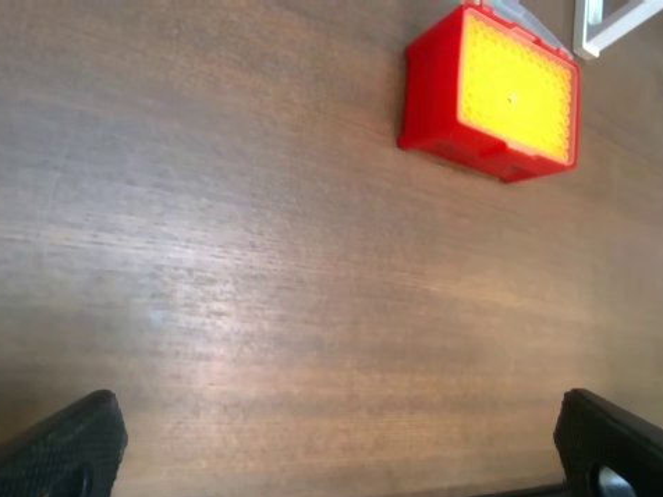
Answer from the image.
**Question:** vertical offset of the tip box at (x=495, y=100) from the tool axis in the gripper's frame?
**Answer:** up 1.2 in

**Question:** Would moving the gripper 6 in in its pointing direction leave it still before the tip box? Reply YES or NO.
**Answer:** YES

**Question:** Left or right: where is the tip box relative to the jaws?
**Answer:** right

